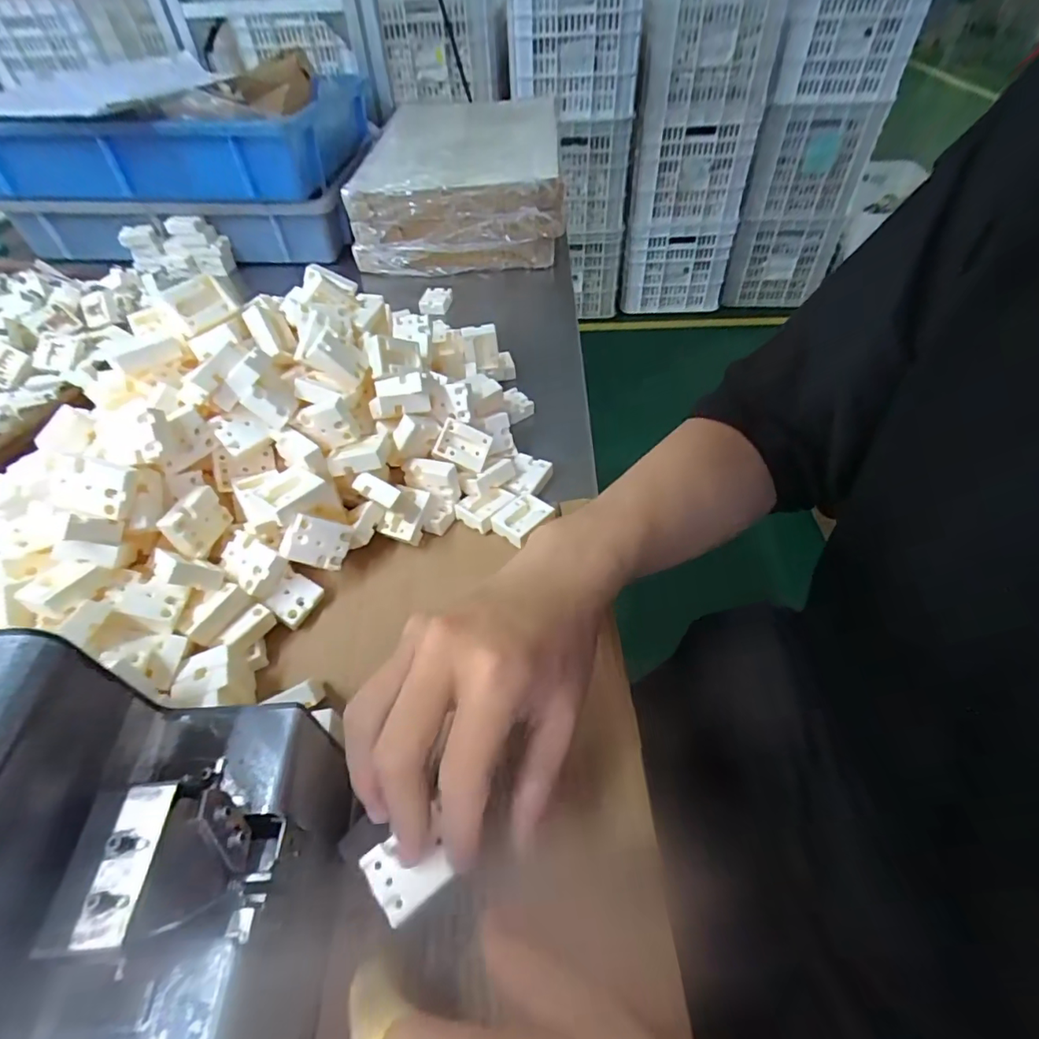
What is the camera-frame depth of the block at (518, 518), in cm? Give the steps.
Edge pixels: (500, 536), (540, 499)
True size across the line of sight: about 3.8 cm
Size in pixels = sqrt((540 - 500)^2 + (536 - 499)^2) = 54 px
Focal length: about 540 px
Depth = focal length * true size / size in pixels = 540 * 3.8 / 54 = 38.0 cm
